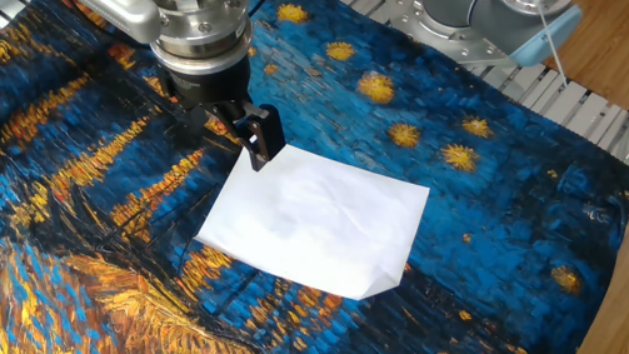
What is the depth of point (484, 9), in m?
0.898
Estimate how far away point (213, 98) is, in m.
0.528
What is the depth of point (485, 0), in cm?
89.3
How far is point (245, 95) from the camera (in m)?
0.553
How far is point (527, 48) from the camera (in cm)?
86.9
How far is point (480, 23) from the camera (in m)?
0.916
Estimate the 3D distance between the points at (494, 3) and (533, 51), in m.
0.095
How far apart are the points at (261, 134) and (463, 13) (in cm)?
52.9
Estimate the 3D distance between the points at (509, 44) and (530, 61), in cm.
4.2
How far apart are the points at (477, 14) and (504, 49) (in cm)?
7.0
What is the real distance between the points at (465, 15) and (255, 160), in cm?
50.3
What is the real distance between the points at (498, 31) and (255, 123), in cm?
51.5
